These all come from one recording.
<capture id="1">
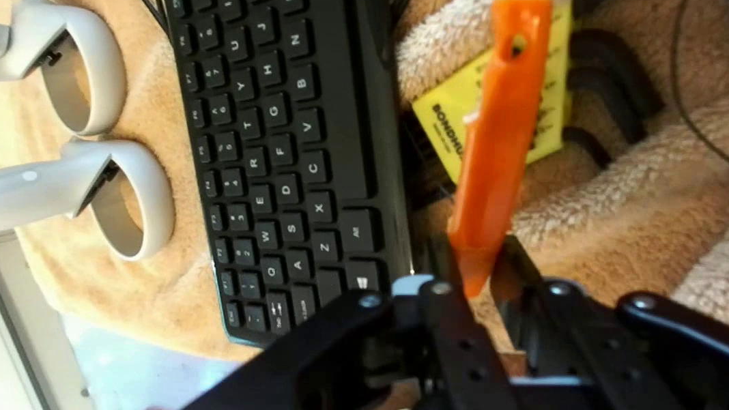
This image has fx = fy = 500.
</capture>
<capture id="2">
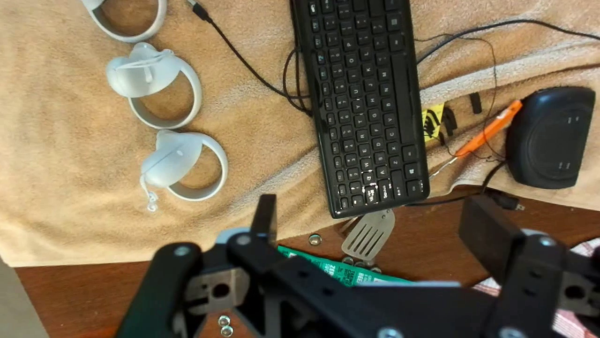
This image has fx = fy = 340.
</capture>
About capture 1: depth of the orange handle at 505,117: 12.6 centimetres
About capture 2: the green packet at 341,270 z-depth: 52.5 centimetres
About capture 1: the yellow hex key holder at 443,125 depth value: 20.5 centimetres
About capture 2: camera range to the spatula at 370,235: 52.2 centimetres
